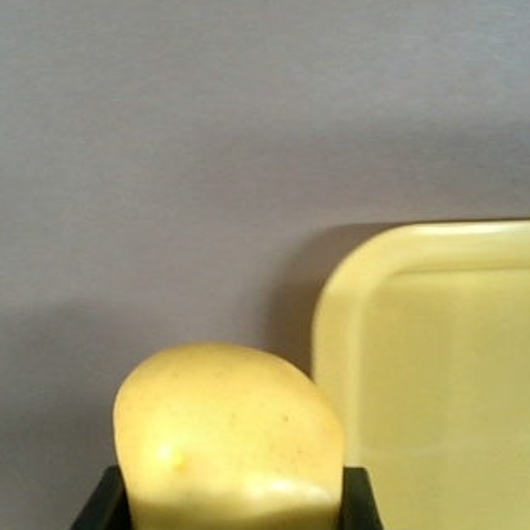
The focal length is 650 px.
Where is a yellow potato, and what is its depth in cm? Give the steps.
Location: (229, 439)
Edge pixels: (132, 511), (337, 511)
Apparent size = 337 - 132 = 205 px
Physical size ~ 4.1 cm
Distance = focal length * physical size / apparent size = 650 * 4.1 / 205 = 13.0 cm
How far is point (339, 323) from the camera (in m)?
0.23
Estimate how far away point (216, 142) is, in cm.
21.8
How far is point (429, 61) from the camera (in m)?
0.22
